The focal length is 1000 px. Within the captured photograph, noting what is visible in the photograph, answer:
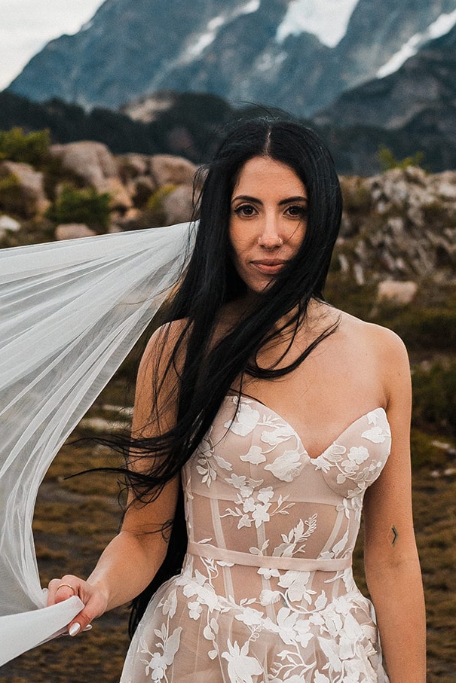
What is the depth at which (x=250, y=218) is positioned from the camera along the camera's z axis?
191 centimetres

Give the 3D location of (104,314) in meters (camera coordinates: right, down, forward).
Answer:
(-0.28, -0.06, 2.26)

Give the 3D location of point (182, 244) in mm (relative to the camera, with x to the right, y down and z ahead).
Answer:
(-112, -237, 2436)

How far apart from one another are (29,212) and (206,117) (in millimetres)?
41655

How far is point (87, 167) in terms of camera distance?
22.9m

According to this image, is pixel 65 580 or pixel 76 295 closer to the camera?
pixel 65 580

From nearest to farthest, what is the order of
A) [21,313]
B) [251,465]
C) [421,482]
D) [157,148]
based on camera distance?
[251,465] < [21,313] < [421,482] < [157,148]

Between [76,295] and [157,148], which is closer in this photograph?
[76,295]

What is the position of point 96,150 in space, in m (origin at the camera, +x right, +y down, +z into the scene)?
(-3.15, -4.57, 23.84)

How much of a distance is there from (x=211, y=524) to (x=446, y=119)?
80.4m

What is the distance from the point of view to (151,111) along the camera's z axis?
5972 centimetres

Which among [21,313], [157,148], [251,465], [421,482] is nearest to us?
[251,465]

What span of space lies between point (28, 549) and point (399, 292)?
38.4 ft

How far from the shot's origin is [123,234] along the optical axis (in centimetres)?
251

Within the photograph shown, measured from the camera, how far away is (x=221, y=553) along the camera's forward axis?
1906 millimetres

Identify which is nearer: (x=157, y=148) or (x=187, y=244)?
(x=187, y=244)

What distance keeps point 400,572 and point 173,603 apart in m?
0.45

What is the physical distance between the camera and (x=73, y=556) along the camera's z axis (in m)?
6.11

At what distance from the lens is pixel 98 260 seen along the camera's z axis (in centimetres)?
237

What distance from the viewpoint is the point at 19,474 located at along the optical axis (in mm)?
2116

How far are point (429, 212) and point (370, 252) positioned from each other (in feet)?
3.79

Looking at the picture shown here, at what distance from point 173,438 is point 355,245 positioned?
1356 cm

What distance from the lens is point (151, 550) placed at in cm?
201
